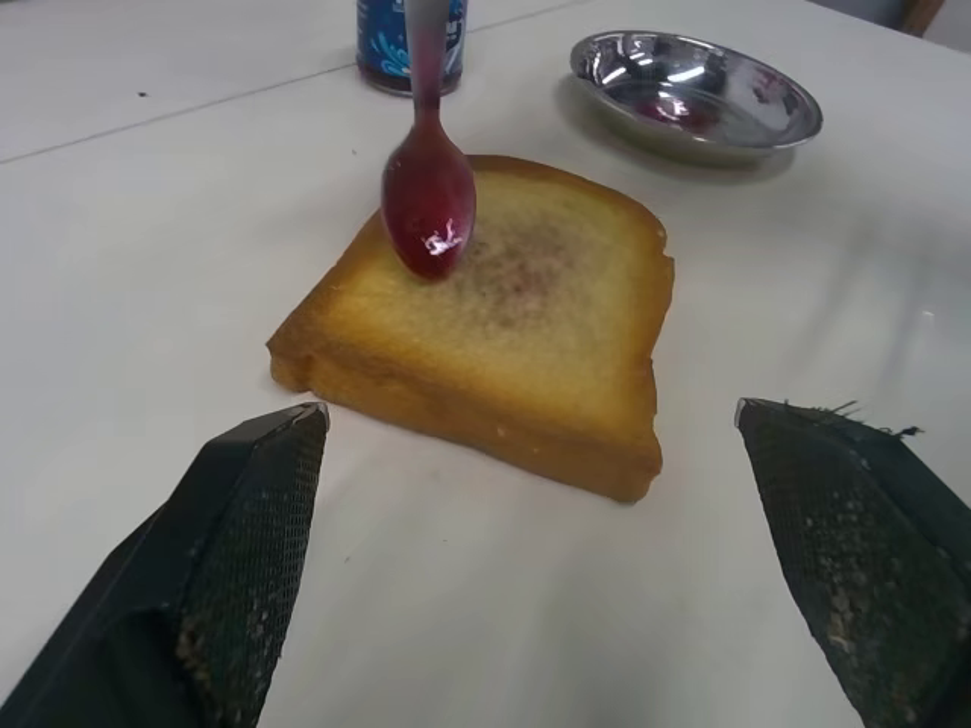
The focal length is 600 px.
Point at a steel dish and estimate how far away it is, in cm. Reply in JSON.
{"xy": [697, 99], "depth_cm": 36.3}
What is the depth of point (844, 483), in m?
0.073
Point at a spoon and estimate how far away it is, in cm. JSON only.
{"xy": [428, 199], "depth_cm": 17.2}
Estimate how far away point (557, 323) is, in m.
0.185
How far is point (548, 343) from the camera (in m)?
0.178
